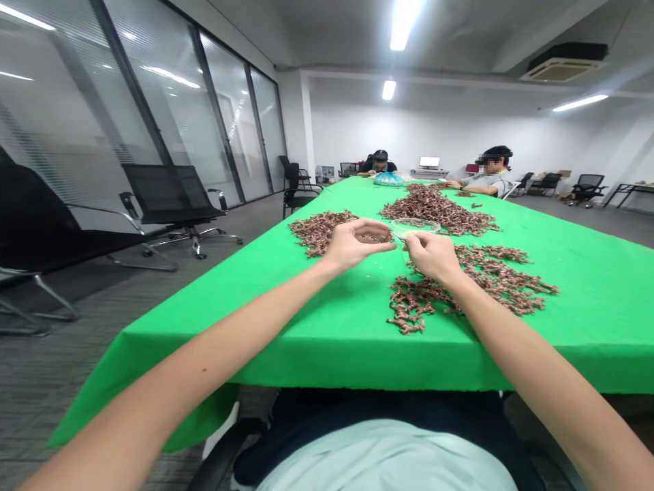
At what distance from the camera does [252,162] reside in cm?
629.4

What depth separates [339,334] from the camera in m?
0.298

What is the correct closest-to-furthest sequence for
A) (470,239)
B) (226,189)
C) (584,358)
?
(584,358) < (470,239) < (226,189)

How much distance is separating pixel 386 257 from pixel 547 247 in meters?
0.502

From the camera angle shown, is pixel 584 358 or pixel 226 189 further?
pixel 226 189

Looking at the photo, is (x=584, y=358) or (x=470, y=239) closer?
(x=584, y=358)

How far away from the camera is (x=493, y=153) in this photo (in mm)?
1566

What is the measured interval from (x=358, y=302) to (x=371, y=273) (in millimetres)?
108

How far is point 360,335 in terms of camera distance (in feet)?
0.957

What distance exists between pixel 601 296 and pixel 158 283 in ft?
7.166

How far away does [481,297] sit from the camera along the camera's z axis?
25.2cm

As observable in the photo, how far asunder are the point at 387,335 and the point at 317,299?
0.433ft

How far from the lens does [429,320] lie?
0.297 meters

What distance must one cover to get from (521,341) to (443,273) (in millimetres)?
135

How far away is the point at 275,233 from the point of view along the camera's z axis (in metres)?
0.670

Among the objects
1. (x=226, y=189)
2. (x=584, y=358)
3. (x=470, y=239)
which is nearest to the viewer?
(x=584, y=358)

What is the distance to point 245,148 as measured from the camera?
635.1 centimetres

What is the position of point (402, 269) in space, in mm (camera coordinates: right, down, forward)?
(163, 69, 443)

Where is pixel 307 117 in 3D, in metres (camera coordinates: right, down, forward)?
(-0.346, -3.384, 4.454)

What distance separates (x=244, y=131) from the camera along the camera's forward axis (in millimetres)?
6107

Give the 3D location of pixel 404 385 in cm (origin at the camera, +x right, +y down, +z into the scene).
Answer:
(12.3, 29.9, 32.7)

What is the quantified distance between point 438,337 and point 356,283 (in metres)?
0.180
